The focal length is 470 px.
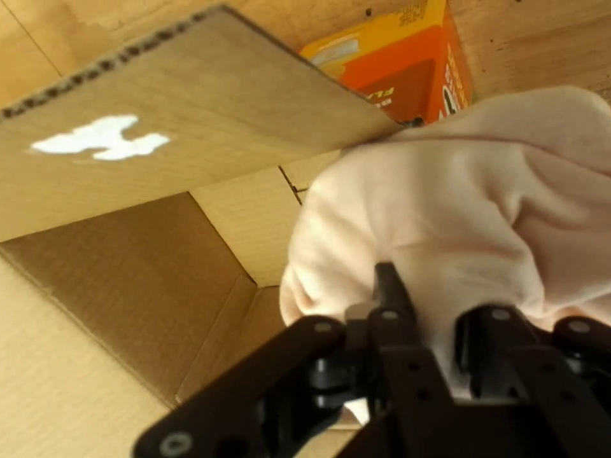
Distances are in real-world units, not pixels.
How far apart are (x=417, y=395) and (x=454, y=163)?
0.284ft

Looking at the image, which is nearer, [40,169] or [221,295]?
[40,169]

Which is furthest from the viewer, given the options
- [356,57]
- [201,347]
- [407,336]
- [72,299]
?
[201,347]

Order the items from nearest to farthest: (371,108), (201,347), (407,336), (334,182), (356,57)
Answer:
1. (407,336)
2. (371,108)
3. (334,182)
4. (356,57)
5. (201,347)

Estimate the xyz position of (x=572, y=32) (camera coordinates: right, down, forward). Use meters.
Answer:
(0.167, -0.123, 0.284)

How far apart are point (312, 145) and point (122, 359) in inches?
11.21

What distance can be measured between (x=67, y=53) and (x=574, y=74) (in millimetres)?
397

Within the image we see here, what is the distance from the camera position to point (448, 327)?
0.13 meters

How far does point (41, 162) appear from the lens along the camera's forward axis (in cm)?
14.5

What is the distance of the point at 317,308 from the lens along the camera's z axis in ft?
0.58

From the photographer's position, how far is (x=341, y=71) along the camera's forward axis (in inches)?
9.92

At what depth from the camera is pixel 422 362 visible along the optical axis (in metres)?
0.10

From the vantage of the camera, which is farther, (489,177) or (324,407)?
(489,177)

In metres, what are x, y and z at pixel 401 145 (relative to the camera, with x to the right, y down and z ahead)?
(0.034, -0.029, 0.160)

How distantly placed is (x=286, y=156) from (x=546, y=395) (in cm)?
12.1

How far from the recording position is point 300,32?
0.34 metres

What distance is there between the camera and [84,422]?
0.37m

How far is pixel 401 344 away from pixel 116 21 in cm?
37.2

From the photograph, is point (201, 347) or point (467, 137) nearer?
point (467, 137)

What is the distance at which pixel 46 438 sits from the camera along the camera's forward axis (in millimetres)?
365

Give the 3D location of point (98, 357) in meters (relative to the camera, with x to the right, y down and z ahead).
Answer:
(-0.156, 0.097, 0.363)

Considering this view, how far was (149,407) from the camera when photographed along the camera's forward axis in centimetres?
39.5

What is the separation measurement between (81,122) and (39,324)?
271mm
